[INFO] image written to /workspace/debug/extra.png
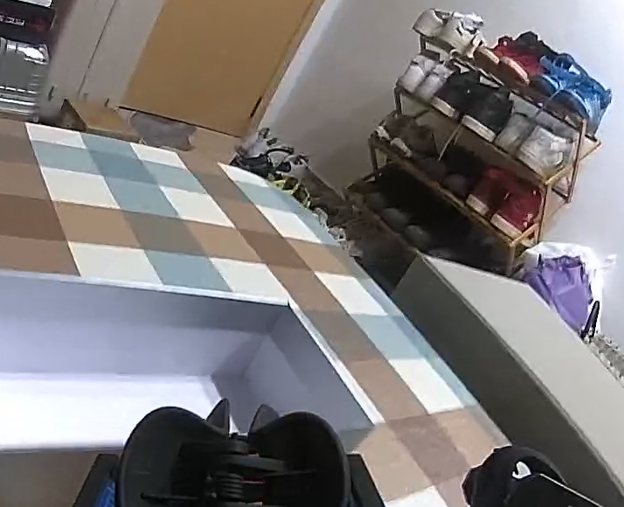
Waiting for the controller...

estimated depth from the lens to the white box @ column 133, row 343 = 0.270 meters
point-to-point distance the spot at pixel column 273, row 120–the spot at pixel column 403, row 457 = 2.442 meters
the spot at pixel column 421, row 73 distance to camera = 1.694 meters
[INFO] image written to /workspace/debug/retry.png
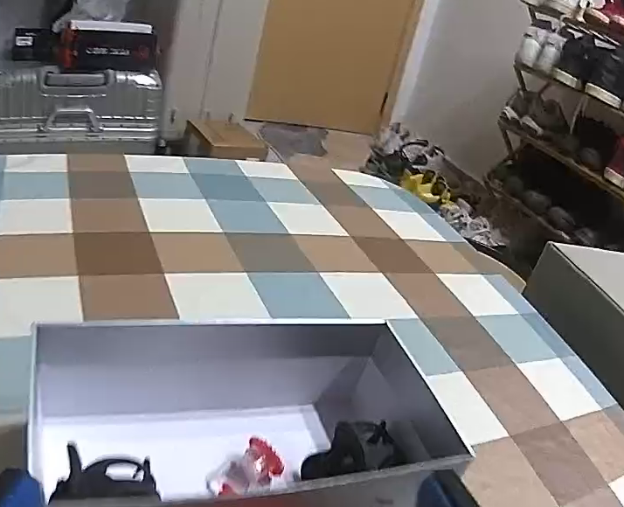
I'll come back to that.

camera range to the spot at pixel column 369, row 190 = 0.656 meters
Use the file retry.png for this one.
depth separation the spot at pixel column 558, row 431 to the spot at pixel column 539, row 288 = 0.199 meters
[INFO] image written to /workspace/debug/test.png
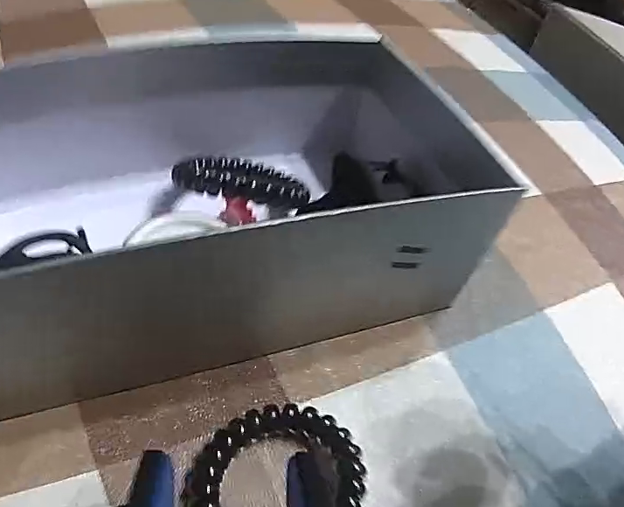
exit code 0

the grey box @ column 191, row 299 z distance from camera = 0.135 meters
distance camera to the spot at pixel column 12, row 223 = 0.186 meters
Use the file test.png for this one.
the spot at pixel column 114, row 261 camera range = 0.112 meters
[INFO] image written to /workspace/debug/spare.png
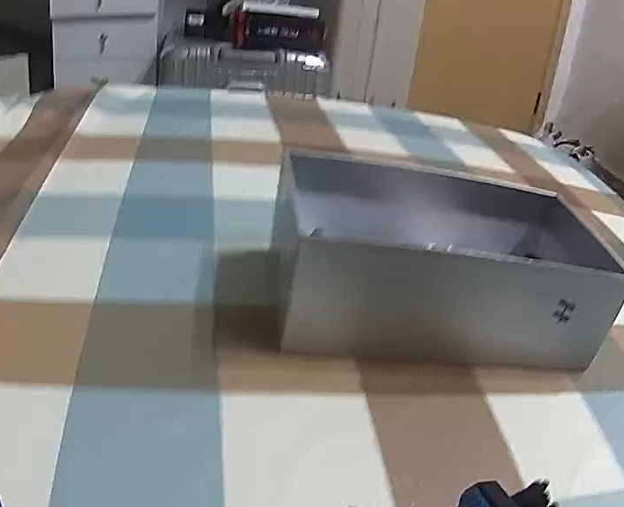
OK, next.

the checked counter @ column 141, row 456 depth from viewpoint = 0.185 meters
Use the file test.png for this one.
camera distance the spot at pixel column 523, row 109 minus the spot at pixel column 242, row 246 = 0.231 meters
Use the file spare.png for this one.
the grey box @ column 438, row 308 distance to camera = 0.243 meters
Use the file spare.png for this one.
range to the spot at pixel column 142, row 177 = 0.393 meters
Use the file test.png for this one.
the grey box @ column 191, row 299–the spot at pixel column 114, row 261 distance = 0.028 meters
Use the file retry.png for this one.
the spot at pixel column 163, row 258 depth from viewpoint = 0.404 meters
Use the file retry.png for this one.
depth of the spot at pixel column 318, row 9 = 2.154 meters
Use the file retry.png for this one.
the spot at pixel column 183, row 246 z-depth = 0.428 meters
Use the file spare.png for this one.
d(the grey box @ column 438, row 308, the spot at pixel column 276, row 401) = 0.085 meters
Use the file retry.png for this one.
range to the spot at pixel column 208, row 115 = 1.661 meters
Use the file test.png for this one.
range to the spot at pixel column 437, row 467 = 0.164 meters
